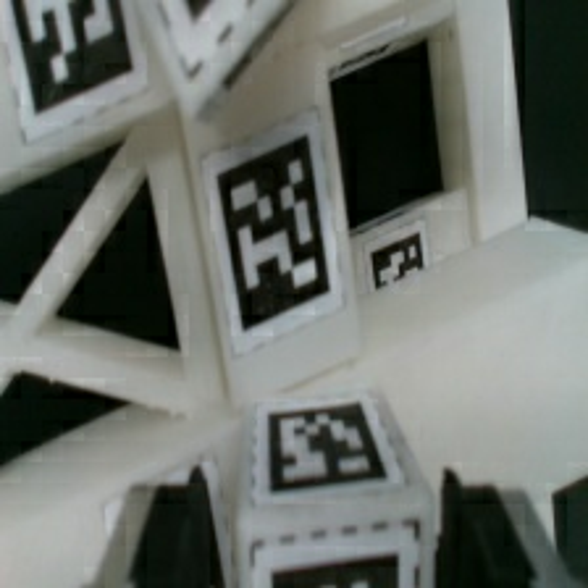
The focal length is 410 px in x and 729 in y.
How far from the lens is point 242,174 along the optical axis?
0.309ft

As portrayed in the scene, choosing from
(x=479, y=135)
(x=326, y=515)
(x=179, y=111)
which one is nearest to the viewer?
(x=326, y=515)

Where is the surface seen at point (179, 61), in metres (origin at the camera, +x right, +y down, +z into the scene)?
(-0.017, -0.019, 0.061)

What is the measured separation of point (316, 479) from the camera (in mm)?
77

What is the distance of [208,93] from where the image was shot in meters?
0.062

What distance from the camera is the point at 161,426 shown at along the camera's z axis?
0.109 metres

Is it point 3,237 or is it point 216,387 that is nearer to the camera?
point 216,387

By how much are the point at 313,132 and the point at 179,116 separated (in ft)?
0.107

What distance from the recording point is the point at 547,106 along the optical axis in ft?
0.632

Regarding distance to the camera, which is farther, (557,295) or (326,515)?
(557,295)

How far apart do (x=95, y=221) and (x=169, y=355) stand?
0.027m

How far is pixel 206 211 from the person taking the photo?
9.4cm

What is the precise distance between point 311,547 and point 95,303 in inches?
5.60

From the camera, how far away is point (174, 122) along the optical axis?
100 mm

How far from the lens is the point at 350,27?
0.311 feet

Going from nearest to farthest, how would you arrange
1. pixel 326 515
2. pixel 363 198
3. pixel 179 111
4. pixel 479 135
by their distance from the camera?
pixel 326 515, pixel 179 111, pixel 479 135, pixel 363 198

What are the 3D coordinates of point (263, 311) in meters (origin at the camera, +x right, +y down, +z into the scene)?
(-0.008, 0.003, 0.098)

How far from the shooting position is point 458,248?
0.179 metres

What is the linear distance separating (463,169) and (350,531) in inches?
5.02

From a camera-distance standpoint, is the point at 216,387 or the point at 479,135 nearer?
the point at 216,387

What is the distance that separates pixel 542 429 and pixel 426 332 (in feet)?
0.109

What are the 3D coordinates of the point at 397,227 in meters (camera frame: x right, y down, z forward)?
(0.043, -0.015, 0.178)

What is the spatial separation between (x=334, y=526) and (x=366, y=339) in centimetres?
4.0
